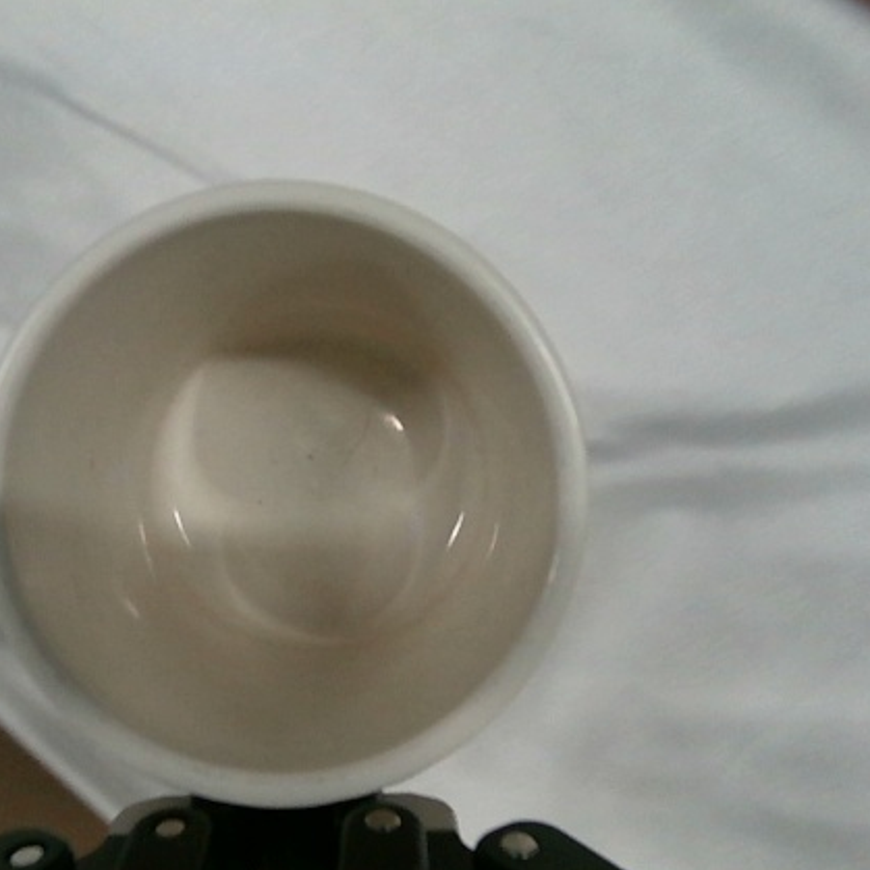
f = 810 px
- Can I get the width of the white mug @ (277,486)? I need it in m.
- Somewhere near 0.110 m.
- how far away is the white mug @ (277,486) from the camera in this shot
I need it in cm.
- Its depth is about 17.5 cm.
